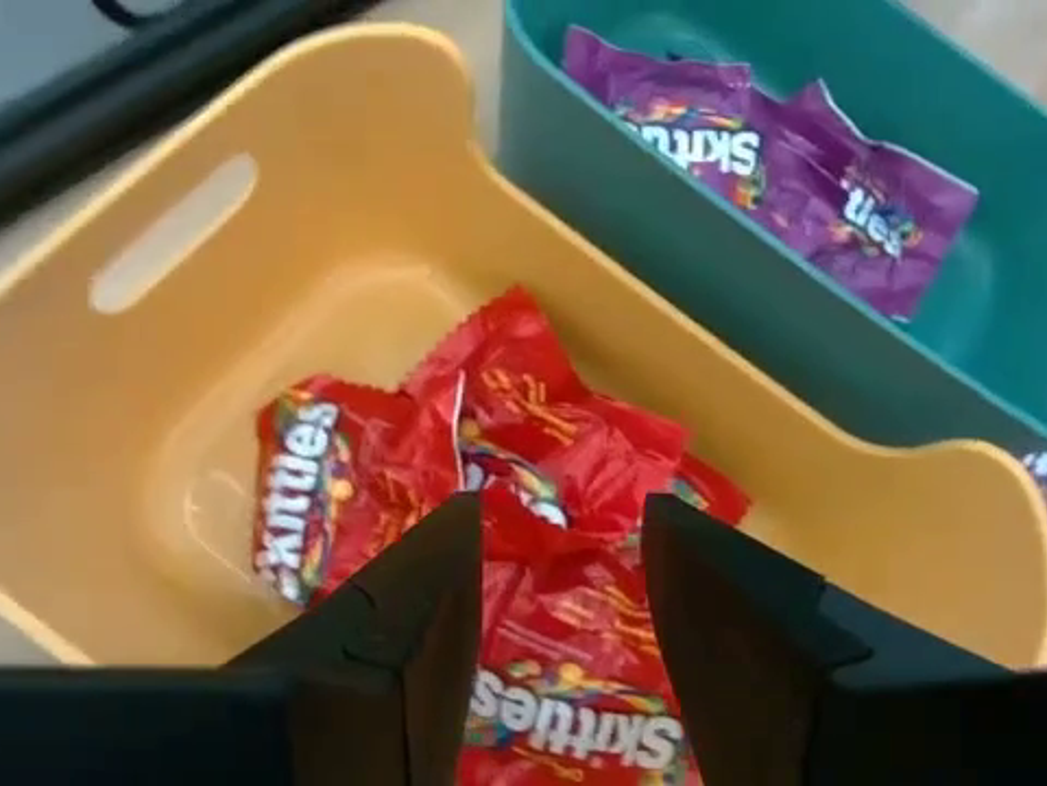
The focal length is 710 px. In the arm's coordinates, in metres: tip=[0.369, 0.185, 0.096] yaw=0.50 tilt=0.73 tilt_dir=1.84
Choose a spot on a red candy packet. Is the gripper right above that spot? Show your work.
Red candy packet: at (559, 653)
Where the gripper would land: (495, 577)
Error right in the picture ≈ 0.016 m
Error up in the picture ≈ -0.018 m
Picture right, in the arm's axes = (cos(yaw), sin(yaw)) = (cos(0.50), sin(0.50)) = (0.878, 0.479)
Picture up, in the arm's axes = (-sin(yaw), cos(yaw)) = (-0.479, 0.878)
Move = error right * picture right + error up * picture up = 0.016 * (0.878, 0.479) + (-0.018) * (-0.479, 0.878) = (0.023, -0.008) m
New position = tip + move = (0.369, 0.185) + (0.023, -0.008) = (0.392, 0.177) m
Length of the move = sqrt(0.023^2 + (-0.008)^2) = 0.024 m
Lined up (within 0.02 m)? 0.024 >= 0.02, so no
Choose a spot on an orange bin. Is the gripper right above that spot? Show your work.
Orange bin: at (68, 415)
Where the gripper would land: (495, 577)
Error right in the picture ≈ -0.095 m
Error up in the picture ≈ 0.028 m
Picture right, in the arm's axes = (cos(yaw), sin(yaw)) = (cos(0.50), sin(0.50)) = (0.878, 0.479)
Picture up, in the arm's axes = (-sin(yaw), cos(yaw)) = (-0.479, 0.878)
Move = error right * picture right + error up * picture up = -0.095 * (0.878, 0.479) + 0.028 * (-0.479, 0.878) = (-0.097, -0.021) m
New position = tip + move = (0.369, 0.185) + (-0.097, -0.021) = (0.272, 0.164) m
Length of the move = sqrt((-0.097)^2 + (-0.021)^2) = 0.099 m
Lined up (within 0.02 m)? 0.099 >= 0.02, so no
